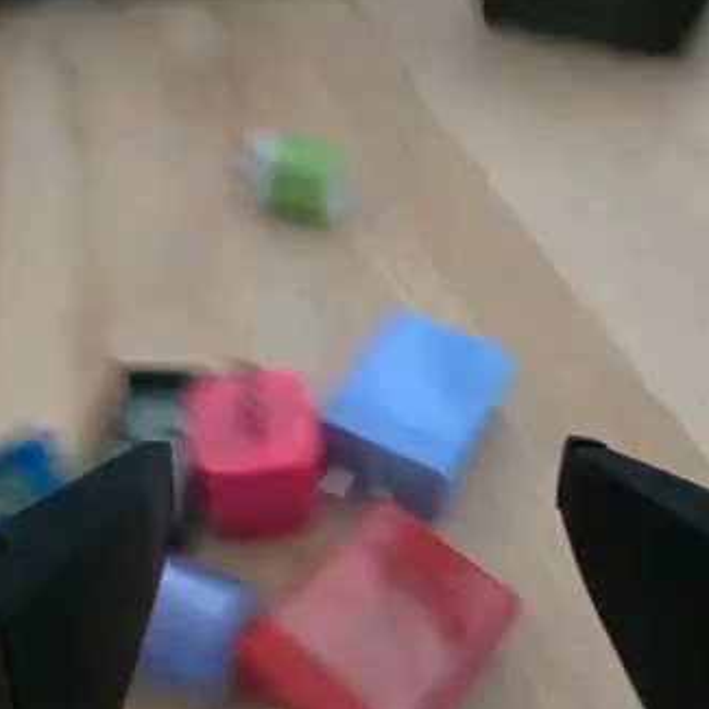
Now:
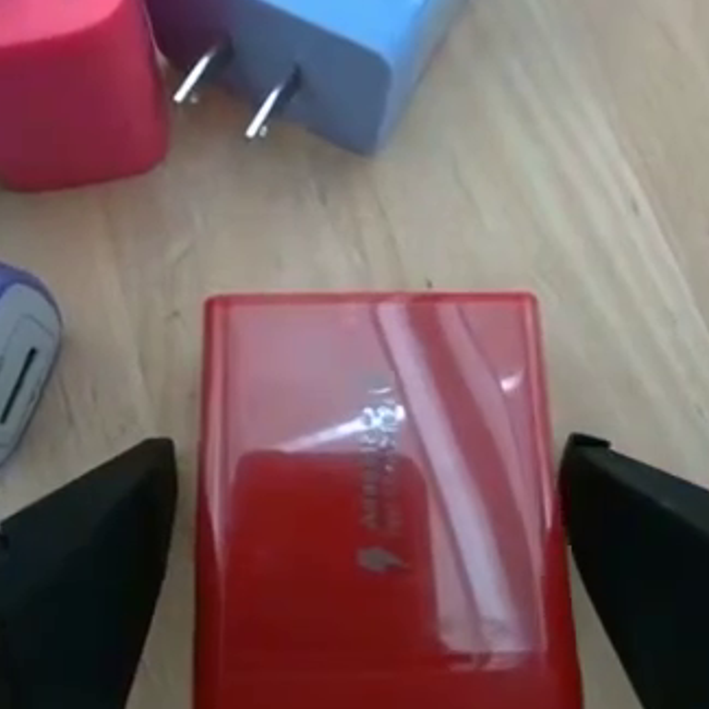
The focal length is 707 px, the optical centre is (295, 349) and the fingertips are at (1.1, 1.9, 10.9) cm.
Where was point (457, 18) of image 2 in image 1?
[482, 447]
